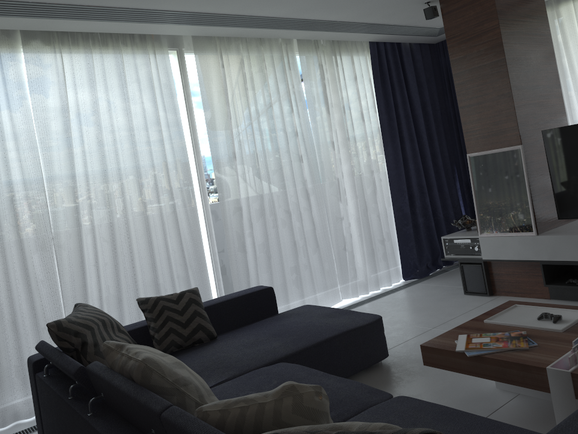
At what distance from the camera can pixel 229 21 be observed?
13.3 ft

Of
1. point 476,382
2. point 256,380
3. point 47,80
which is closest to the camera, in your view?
point 256,380

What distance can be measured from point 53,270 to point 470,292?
131 inches

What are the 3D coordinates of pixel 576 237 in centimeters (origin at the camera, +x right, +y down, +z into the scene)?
(206, 14, 382)

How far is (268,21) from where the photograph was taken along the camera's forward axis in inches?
165

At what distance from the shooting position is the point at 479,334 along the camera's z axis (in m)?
2.60

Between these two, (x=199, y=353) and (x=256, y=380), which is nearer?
(x=256, y=380)

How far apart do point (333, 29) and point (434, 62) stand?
1.93 meters

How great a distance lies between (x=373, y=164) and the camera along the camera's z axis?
550 cm

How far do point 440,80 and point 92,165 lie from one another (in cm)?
414

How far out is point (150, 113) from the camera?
415 centimetres

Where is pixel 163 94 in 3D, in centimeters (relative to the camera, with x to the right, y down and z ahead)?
(-101, -99, 422)

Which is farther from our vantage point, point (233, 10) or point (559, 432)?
point (233, 10)

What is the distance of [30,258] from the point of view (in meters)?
3.64

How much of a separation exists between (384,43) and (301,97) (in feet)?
4.57

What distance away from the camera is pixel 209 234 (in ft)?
14.7

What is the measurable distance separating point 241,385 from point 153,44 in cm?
278

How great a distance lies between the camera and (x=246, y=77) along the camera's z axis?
15.0ft

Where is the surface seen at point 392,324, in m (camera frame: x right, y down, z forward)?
(0.81, 0.83, 4.22)

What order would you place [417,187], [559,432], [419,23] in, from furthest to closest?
[417,187]
[419,23]
[559,432]

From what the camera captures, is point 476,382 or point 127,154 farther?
point 127,154

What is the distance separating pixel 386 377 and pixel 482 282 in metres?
1.73

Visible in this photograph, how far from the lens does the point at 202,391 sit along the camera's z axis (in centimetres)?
211
